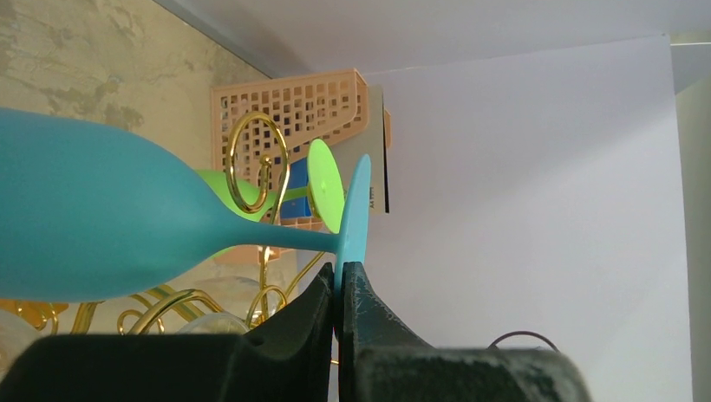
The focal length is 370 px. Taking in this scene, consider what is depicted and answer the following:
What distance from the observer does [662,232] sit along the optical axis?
81.5 centimetres

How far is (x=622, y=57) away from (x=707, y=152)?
0.619 meters

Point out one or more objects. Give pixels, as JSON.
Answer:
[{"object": "blue glass", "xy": [96, 219]}]

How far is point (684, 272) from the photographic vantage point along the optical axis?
2.627 ft

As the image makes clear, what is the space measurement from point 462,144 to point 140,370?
0.979m

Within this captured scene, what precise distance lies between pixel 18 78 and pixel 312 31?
519 millimetres

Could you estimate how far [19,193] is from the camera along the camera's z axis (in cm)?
12.0

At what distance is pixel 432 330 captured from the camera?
96.5cm

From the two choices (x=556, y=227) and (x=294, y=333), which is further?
(x=556, y=227)

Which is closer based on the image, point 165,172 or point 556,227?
point 165,172

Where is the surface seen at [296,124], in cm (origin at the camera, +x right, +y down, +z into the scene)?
(-10.1, -13.0, 63.8)

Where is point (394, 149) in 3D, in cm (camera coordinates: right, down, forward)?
(10.4, -13.8, 100.4)

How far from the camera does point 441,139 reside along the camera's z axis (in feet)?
3.176

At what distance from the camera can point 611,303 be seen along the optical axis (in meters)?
0.842

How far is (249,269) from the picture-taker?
777mm

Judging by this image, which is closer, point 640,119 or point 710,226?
point 640,119

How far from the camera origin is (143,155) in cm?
14.8

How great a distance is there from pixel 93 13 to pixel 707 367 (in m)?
1.768
